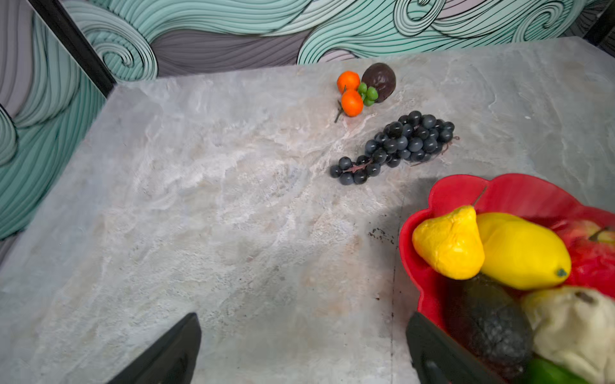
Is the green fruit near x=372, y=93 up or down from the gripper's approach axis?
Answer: Up.
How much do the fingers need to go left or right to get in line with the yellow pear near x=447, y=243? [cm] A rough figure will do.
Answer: 13 centimetres to the right.
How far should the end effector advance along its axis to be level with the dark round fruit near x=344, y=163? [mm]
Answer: 226 millimetres.
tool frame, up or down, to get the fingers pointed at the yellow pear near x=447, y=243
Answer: Down.
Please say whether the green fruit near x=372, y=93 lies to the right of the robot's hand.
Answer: Yes.
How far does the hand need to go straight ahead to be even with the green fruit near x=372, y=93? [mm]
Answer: 356 millimetres.
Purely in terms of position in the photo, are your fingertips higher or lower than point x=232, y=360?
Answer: Higher.
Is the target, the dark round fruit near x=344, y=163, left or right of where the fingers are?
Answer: Right.
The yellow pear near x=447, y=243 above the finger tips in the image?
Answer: Yes.
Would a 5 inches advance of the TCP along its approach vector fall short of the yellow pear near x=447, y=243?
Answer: No.
